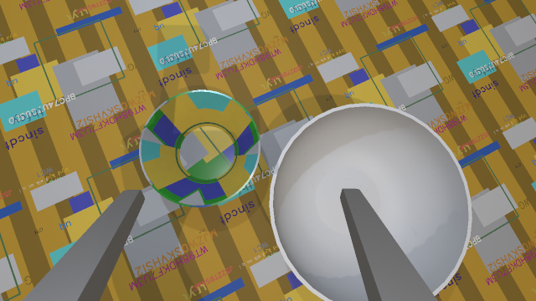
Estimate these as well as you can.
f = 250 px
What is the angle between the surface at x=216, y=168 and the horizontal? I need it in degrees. 0 deg
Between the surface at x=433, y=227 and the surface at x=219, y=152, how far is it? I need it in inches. 8.5 inches
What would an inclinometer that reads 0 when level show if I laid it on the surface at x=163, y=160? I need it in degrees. 56 deg
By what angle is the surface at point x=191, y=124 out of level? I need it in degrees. 55 deg
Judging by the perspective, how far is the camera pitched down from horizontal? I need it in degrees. 80 deg
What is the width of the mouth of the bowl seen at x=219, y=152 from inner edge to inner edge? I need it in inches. 4.0 inches
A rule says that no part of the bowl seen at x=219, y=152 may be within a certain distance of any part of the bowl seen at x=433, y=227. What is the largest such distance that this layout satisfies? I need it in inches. 0.7 inches
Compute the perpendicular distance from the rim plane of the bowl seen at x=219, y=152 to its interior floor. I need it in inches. 1.4 inches
